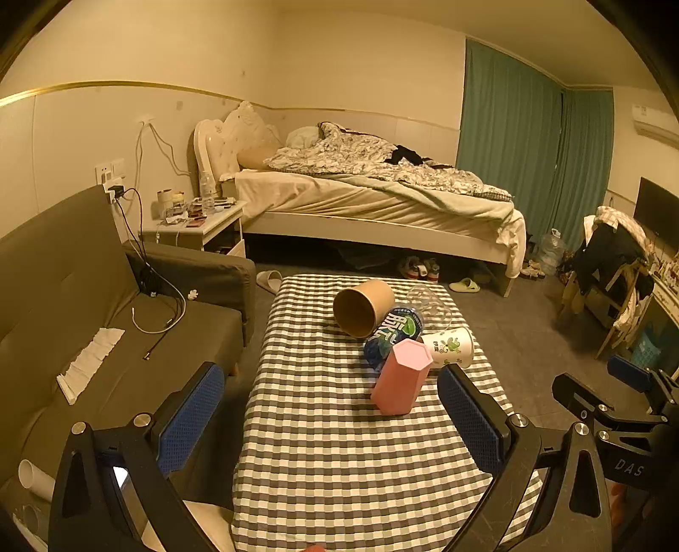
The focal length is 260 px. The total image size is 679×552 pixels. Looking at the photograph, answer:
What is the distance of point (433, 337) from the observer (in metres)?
0.377

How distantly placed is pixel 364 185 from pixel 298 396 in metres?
1.282

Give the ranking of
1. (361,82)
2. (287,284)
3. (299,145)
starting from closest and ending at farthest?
1. (287,284)
2. (299,145)
3. (361,82)

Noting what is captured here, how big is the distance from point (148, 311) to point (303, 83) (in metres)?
2.707

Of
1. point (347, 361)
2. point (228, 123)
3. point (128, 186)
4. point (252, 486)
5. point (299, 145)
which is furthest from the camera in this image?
point (299, 145)

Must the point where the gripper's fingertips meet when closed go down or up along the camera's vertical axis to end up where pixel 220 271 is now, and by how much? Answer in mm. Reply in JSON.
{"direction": "up", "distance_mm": 99}

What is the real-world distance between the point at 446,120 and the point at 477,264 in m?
1.705

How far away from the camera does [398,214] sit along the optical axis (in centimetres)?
138.6

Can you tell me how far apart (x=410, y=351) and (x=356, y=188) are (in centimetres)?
123.3

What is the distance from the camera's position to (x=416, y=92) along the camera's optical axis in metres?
2.080

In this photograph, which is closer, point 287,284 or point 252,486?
point 252,486

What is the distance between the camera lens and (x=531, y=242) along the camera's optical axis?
257.4 centimetres

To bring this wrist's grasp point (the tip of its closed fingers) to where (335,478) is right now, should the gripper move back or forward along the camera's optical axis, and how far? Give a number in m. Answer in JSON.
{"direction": "forward", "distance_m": 0.111}

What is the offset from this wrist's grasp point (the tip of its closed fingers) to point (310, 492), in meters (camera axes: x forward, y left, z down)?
(0.094, 0.021, 0.186)

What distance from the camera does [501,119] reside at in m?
2.074

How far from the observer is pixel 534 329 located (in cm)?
128.8

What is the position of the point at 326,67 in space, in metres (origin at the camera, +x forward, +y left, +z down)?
(2.021, 0.027, -2.381)

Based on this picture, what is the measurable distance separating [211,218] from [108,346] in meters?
0.701

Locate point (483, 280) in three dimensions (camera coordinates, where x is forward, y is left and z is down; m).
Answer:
(1.691, -1.141, -0.076)

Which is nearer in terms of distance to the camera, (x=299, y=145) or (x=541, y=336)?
(x=541, y=336)

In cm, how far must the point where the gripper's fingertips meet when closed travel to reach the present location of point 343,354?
29.2

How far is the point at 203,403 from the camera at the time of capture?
89 millimetres

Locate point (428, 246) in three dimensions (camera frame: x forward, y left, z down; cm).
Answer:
(144.1, -57.9, -26.4)

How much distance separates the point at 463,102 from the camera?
2.066 m

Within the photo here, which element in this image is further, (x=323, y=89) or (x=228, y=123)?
(x=323, y=89)

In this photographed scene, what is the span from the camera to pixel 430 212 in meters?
1.355

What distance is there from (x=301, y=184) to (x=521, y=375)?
1.550 m
